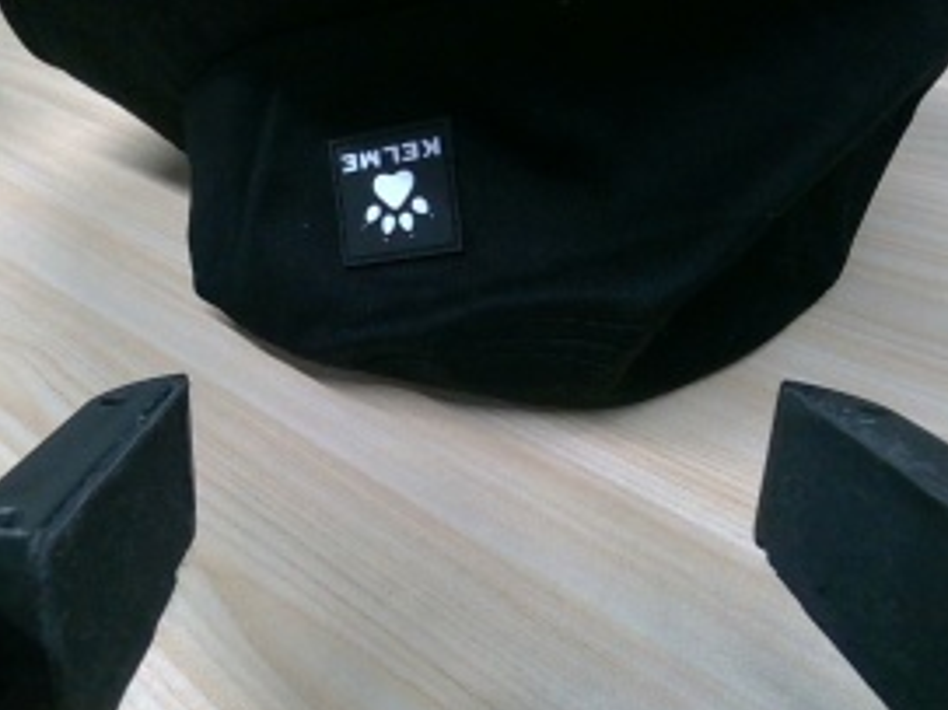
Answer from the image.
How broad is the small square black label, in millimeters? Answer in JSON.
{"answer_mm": 27}
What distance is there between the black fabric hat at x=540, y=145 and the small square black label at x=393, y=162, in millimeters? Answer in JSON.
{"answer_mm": 34}
